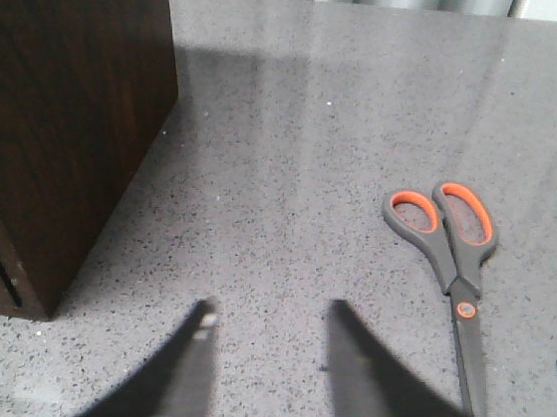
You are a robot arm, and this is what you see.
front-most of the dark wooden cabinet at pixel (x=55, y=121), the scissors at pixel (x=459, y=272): the dark wooden cabinet
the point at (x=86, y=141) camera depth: 0.295 meters
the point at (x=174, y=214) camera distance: 0.357 meters
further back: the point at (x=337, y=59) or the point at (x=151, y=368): the point at (x=337, y=59)
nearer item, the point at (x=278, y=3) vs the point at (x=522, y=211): the point at (x=522, y=211)
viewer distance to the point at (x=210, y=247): 0.337 meters
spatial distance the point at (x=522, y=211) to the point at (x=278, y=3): 0.417 meters
